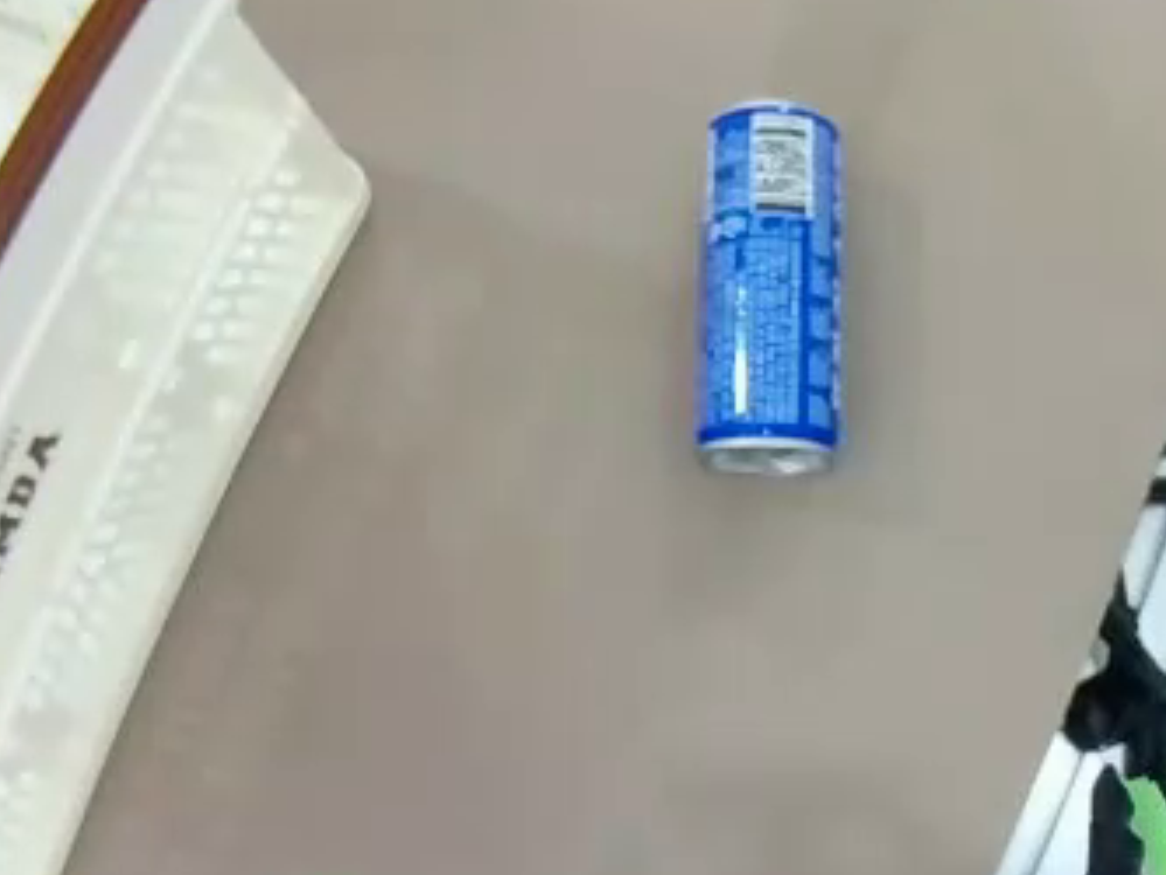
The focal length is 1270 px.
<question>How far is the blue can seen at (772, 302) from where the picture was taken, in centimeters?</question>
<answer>Estimated at 41.7 centimeters.</answer>
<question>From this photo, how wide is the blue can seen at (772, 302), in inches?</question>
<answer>1.9 inches</answer>
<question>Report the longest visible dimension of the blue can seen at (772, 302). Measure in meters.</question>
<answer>It comes to about 0.133 meters.</answer>
